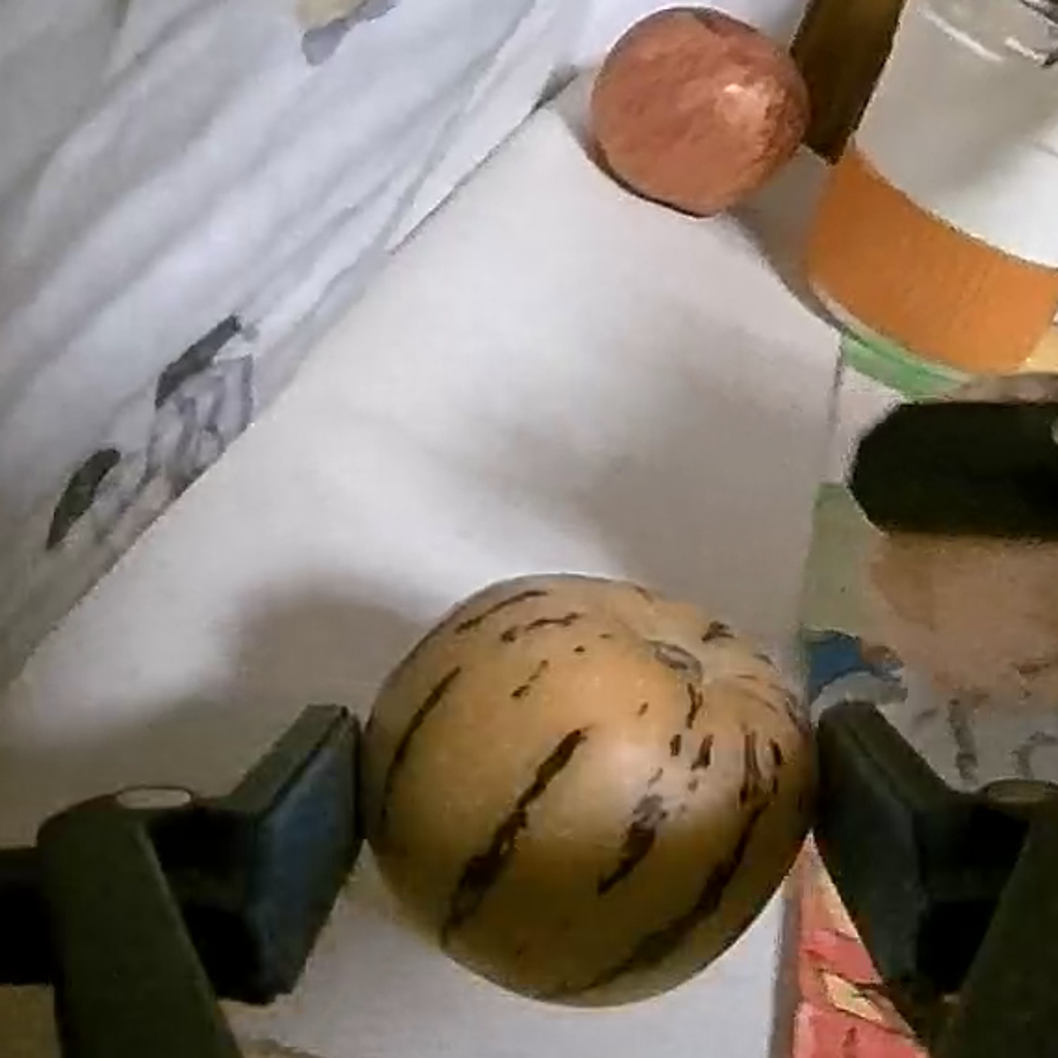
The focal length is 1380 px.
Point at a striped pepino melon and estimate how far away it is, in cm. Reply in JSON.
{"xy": [583, 789], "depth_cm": 12.5}
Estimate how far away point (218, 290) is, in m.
0.140
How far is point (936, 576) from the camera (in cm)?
19.1
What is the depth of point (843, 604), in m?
0.275
